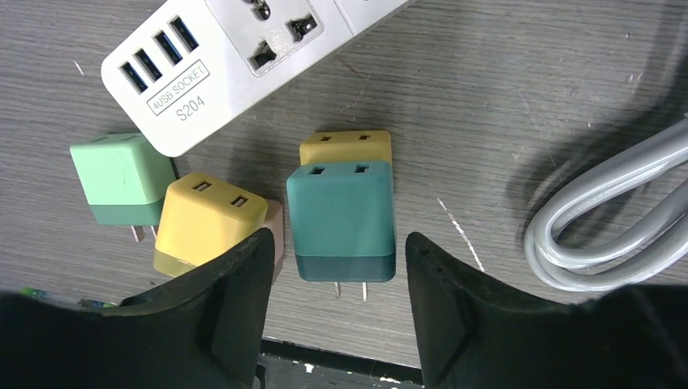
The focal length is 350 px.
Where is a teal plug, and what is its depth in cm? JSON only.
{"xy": [341, 215], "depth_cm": 13.2}
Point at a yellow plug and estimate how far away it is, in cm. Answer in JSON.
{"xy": [345, 147], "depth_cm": 15.0}
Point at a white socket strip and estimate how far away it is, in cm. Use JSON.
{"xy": [235, 57], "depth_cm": 13.5}
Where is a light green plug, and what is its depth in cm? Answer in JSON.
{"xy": [120, 174], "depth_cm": 17.4}
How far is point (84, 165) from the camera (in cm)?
17.4
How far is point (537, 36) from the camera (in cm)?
14.2
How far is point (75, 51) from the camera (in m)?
0.177
